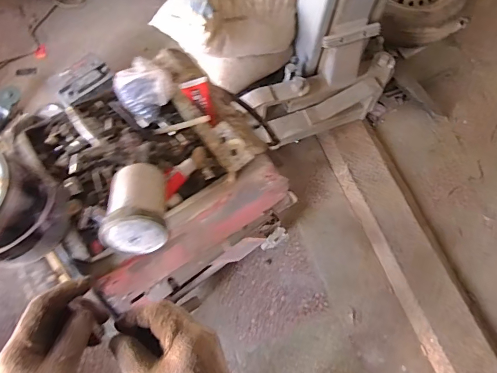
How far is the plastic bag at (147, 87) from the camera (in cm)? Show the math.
Edges: (115, 74), (158, 119)
Real span ≈ 12.6 cm
Span in pixels = √((158 - 115)² + (119 - 74)²) = 62 px
Focal length ≈ 400 px
Distance from the camera = focal length · real span / span in pixels = 400 · 12.6 / 62 = 81.3 cm
